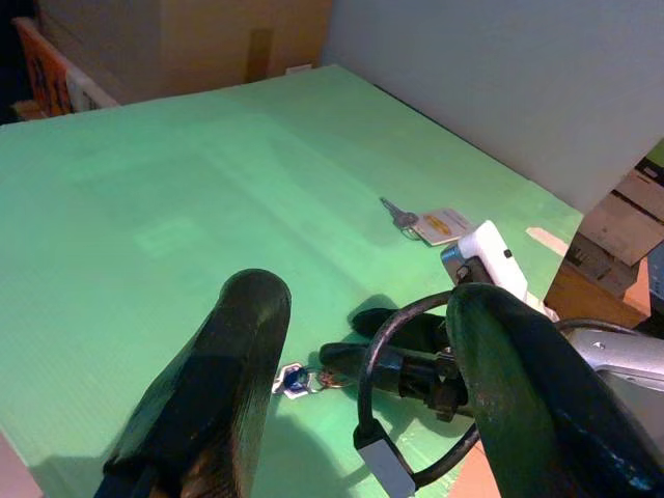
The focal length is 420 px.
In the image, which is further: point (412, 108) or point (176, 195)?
point (412, 108)

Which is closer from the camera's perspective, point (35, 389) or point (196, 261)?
point (35, 389)

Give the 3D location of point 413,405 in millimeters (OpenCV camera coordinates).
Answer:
(48, 102, 283)

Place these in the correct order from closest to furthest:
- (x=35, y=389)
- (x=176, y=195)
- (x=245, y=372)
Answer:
(x=245, y=372) → (x=35, y=389) → (x=176, y=195)

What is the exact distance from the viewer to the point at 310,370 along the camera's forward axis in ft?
0.91

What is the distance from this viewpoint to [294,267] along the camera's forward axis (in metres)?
0.34

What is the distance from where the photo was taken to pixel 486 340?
3.28 inches

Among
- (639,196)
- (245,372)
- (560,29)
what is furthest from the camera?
(639,196)

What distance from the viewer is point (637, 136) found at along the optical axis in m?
0.53

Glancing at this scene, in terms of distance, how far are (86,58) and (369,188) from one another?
1.605 ft

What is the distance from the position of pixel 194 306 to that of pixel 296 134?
284mm

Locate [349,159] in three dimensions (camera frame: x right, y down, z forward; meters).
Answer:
(0.008, -0.112, 0.498)

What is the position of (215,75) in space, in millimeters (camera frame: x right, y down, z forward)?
(-177, -249, 577)

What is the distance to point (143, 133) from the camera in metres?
0.41

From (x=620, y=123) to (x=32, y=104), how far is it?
0.95m

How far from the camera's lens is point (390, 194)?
0.47 metres

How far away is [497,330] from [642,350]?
187 mm

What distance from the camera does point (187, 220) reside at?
345 mm

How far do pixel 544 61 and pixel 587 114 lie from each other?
0.09 meters

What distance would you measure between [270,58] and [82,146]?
0.36 metres

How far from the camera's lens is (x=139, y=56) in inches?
20.75

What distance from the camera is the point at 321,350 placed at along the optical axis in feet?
0.89

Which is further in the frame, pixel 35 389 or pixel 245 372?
pixel 35 389
